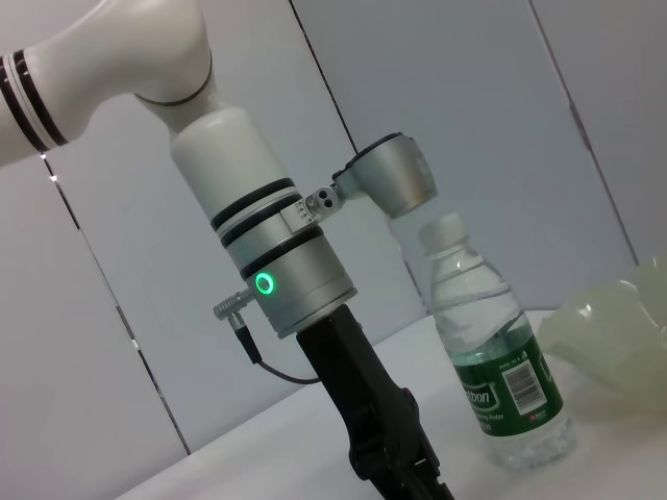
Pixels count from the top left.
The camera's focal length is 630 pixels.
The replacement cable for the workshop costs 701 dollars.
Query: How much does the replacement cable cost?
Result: 701 dollars
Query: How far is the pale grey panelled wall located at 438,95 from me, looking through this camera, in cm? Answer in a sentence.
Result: I'd say 74.5cm.
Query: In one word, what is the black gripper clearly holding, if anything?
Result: Nothing
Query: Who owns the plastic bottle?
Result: The photo can't tell me that.
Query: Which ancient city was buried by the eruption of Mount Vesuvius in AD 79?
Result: Pompeii
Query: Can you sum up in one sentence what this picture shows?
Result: A white and silver robot arm with a black gripper reaches down over a white surface beside a clear plastic bottle with a green label and a pale, wavy-edged bowl-like object.
